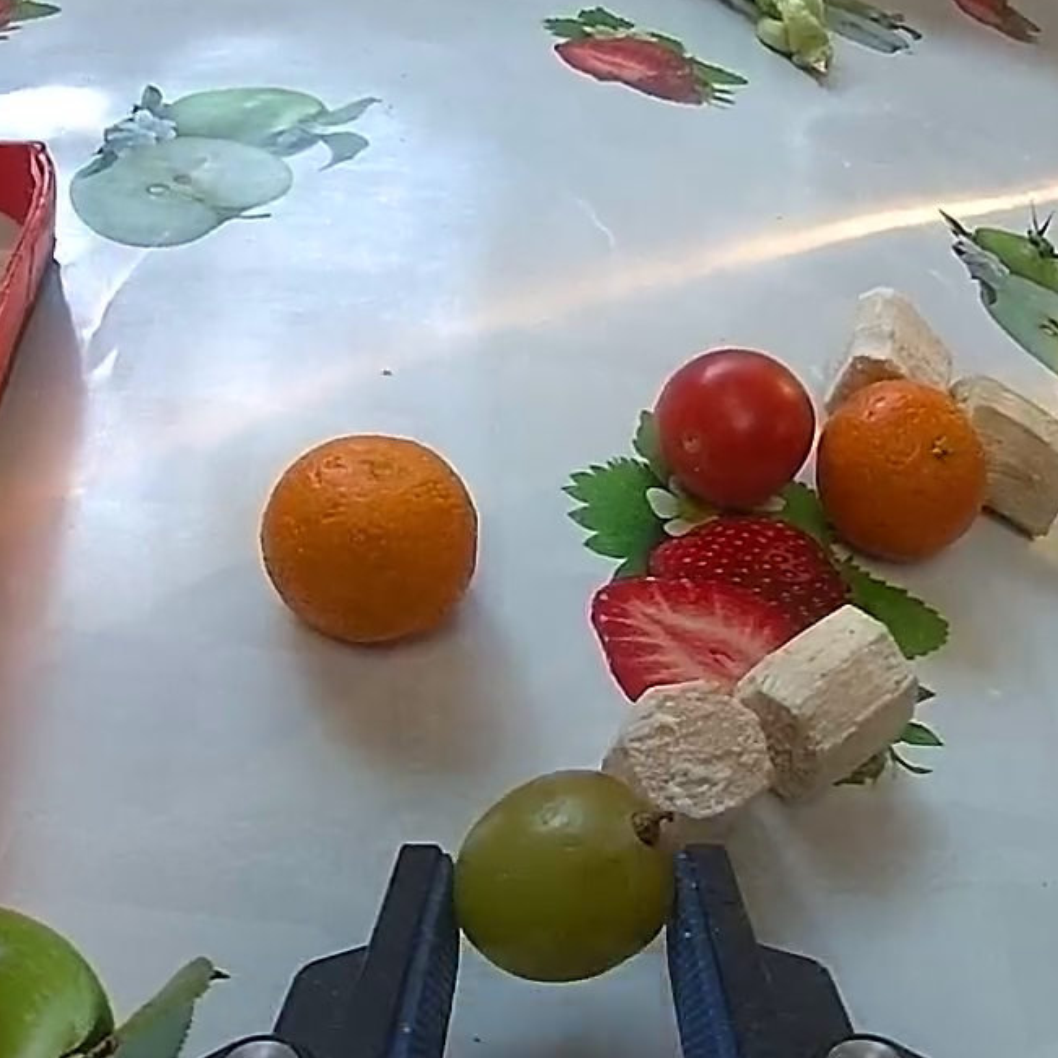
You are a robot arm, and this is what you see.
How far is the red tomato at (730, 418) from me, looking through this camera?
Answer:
Along the camera's viewing axis, the red tomato at (730, 418) is 18.8 cm out.
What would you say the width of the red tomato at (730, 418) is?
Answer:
The span of the red tomato at (730, 418) from edge to edge is 3.1 cm.
